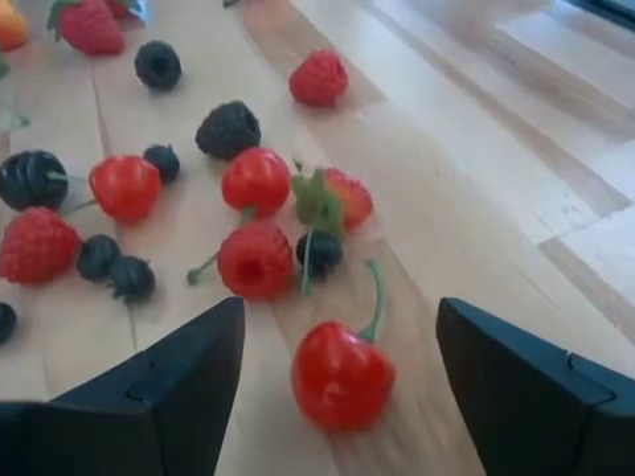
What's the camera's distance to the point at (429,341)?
It's 0.125 metres away.
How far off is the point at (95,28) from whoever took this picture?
0.243 metres or so.
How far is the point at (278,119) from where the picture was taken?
Close to 0.200 metres.
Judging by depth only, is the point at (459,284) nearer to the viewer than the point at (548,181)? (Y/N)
Y
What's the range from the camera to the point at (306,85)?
Its depth is about 0.196 metres.
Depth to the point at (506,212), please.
Estimated at 0.155 metres.
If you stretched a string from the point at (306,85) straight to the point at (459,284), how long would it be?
About 0.115 metres, straight-line.
